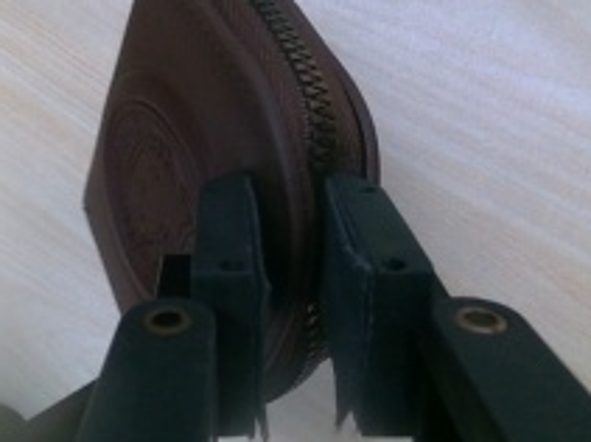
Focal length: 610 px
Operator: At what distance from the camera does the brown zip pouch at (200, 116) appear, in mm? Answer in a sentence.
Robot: The brown zip pouch at (200, 116) appears at a camera distance of 131 millimeters.
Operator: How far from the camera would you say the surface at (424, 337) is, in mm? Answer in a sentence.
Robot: Looking through the camera, the surface at (424, 337) is about 77 millimeters away.
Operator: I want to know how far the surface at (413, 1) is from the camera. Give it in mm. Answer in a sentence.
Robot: The camera sees the surface at (413, 1) at a depth of 185 millimeters.
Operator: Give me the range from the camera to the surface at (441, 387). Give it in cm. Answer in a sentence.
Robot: The distance between the lens and the surface at (441, 387) is 7.1 centimeters.
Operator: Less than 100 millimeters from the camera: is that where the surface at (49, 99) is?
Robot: no
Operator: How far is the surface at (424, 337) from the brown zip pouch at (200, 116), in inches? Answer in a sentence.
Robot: The straight-line distance between the surface at (424, 337) and the brown zip pouch at (200, 116) is 3.0 inches.
